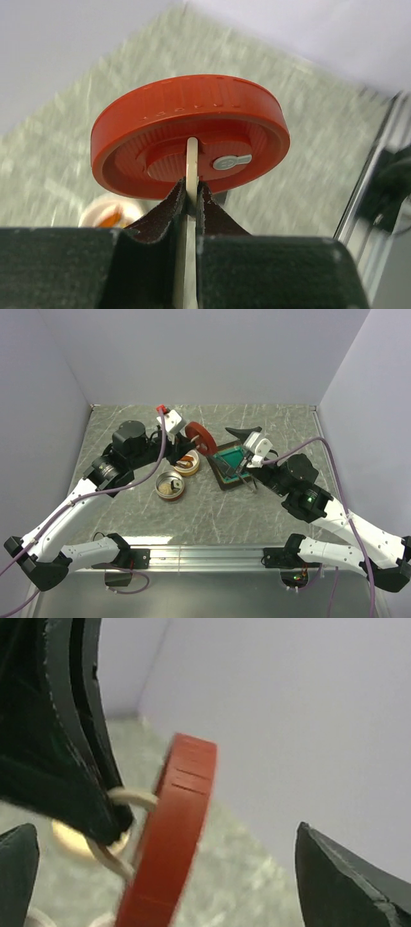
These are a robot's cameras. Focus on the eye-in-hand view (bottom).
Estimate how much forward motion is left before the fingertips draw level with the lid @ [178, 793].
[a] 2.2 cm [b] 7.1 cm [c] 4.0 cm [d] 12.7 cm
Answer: c
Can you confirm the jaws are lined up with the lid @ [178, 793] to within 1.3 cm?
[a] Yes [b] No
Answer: b
